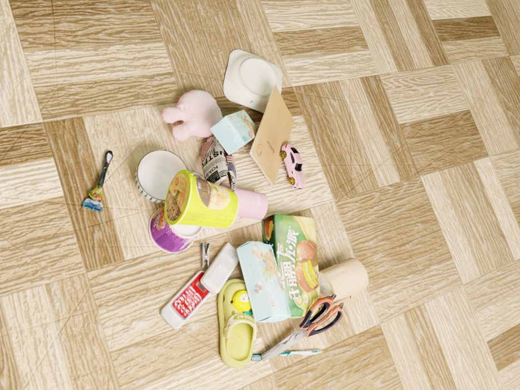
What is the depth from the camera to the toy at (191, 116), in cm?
120.4
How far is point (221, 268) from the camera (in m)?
1.121
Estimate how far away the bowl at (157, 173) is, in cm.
111.9
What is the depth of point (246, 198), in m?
1.142
